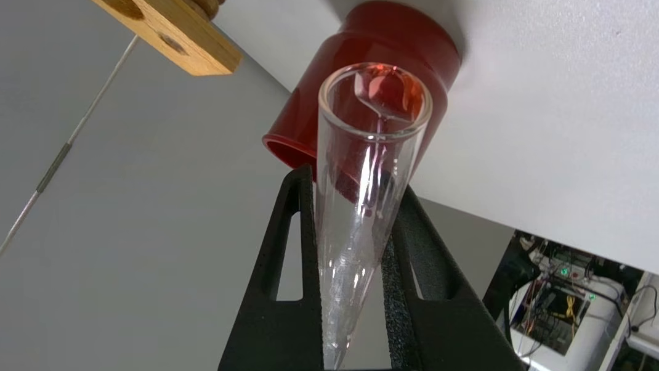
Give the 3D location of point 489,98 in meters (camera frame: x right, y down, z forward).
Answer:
(0.095, -0.051, 0.241)

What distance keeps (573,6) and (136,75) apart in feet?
1.009

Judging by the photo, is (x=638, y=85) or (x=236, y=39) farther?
(x=236, y=39)

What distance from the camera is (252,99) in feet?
1.318

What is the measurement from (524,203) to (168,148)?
33.0 cm

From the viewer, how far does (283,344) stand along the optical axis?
0.233 ft

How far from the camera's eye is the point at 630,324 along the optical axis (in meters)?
1.902

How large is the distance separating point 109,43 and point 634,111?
345 millimetres

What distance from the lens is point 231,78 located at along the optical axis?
38.1cm

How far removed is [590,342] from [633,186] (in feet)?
7.251

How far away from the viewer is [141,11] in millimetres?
131

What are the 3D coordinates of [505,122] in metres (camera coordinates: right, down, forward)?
(0.111, -0.040, 0.258)

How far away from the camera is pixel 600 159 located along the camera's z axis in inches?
9.42

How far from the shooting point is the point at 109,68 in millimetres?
312

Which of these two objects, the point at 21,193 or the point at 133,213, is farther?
the point at 133,213

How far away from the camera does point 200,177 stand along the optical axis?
1.266 ft

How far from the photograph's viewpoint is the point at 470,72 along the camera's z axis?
0.743 feet

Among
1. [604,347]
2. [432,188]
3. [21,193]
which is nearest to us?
[21,193]

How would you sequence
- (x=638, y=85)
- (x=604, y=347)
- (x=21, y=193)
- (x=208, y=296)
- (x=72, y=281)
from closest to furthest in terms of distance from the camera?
1. (x=638, y=85)
2. (x=21, y=193)
3. (x=72, y=281)
4. (x=208, y=296)
5. (x=604, y=347)

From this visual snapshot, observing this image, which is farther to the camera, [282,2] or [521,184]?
[521,184]

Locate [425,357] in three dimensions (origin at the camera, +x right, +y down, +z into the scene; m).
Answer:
(0.016, 0.030, 0.069)

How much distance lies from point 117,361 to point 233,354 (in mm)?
385
